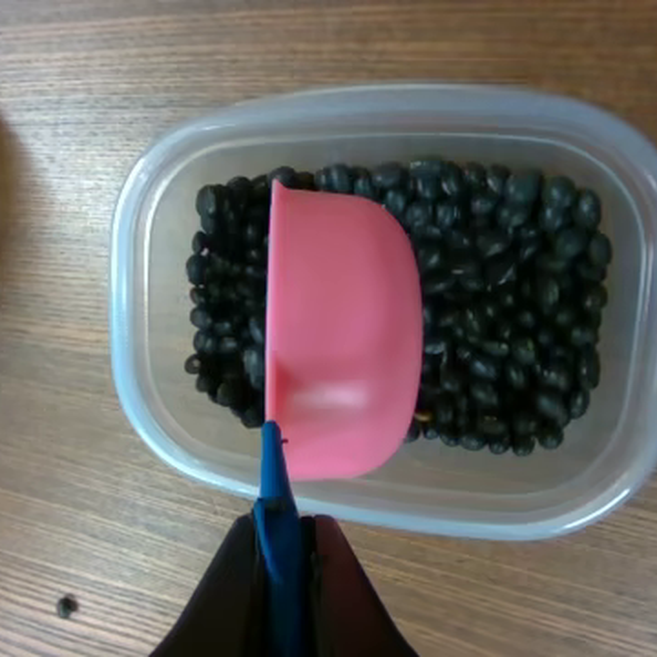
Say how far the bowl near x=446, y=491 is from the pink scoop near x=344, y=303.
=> around 0.07 m
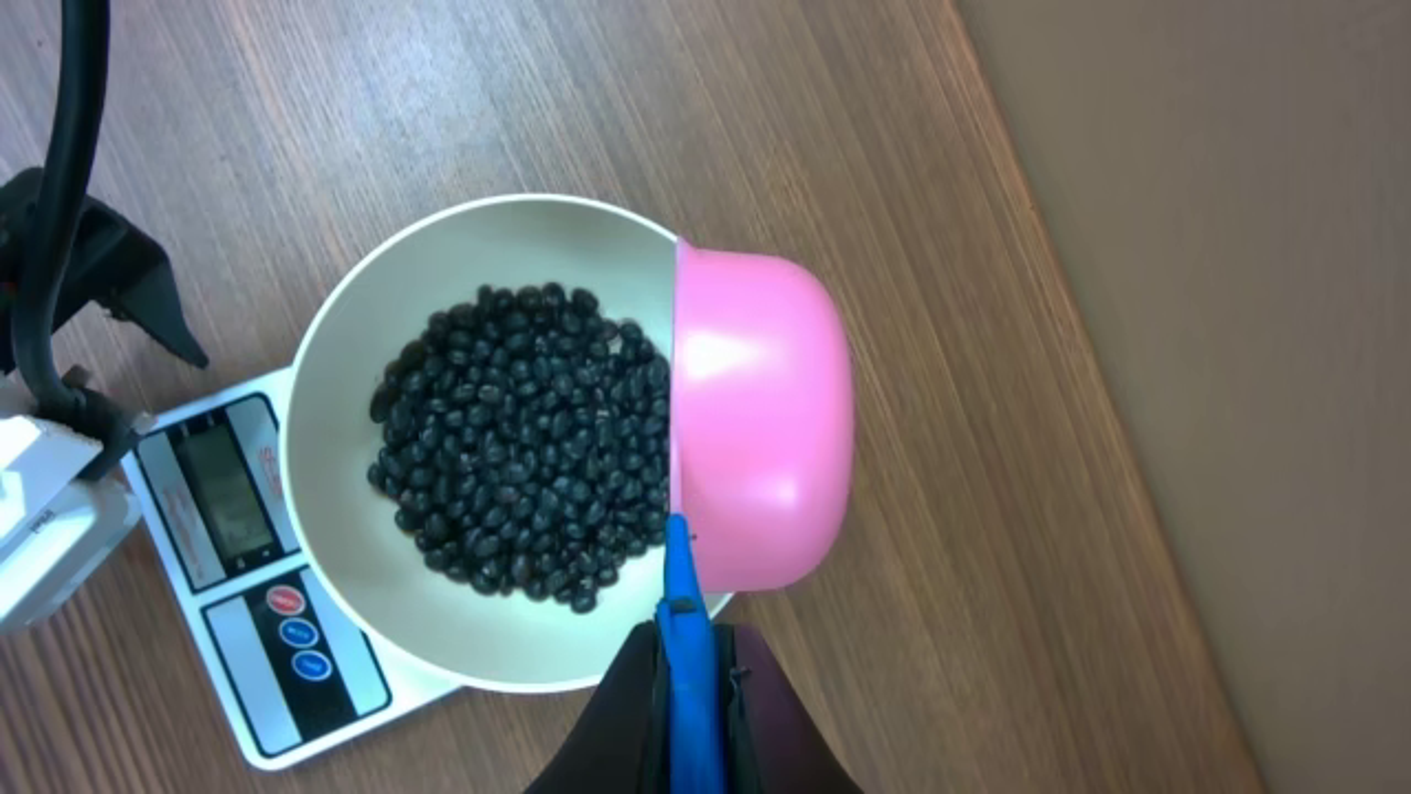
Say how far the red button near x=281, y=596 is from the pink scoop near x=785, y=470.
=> around 0.25 m
